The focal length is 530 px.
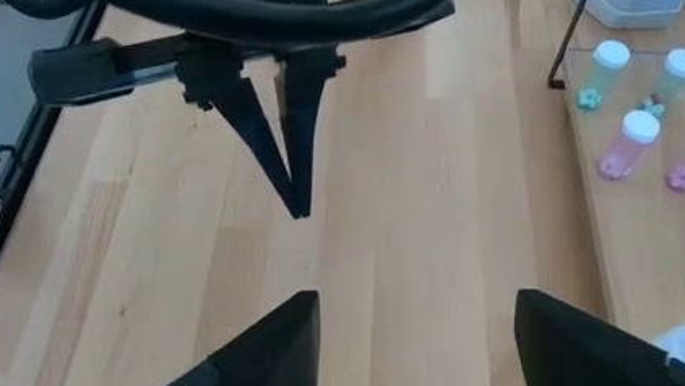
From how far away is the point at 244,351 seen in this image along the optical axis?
7.5 cm

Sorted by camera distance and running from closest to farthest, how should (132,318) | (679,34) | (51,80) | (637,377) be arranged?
(637,377)
(51,80)
(132,318)
(679,34)

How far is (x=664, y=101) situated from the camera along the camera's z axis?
1.509 feet

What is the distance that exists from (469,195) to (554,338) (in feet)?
1.36

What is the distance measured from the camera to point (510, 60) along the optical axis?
0.58 meters

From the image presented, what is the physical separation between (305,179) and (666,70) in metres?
0.35

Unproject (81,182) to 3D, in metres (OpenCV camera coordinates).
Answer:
(-0.248, -0.010, 0.512)

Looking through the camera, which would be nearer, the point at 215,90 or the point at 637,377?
the point at 637,377

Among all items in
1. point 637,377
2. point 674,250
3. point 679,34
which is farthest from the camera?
point 679,34

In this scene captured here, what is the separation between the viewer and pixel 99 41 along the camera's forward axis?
8.94 inches

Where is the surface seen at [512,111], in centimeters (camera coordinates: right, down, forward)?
(17.6, -8.5, 54.1)

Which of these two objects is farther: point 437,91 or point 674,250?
point 437,91

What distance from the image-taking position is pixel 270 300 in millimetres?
439

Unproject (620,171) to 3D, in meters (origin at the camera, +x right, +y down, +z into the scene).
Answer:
(0.233, -0.018, 0.430)

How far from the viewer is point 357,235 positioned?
0.47 metres

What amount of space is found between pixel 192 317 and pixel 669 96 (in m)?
0.45

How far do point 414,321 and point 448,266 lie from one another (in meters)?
0.06

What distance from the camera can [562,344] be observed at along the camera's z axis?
0.08 meters

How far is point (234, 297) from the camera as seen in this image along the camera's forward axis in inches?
17.38

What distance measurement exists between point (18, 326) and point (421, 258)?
0.34 metres

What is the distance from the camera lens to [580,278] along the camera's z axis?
438mm

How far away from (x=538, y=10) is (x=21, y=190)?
1.933ft
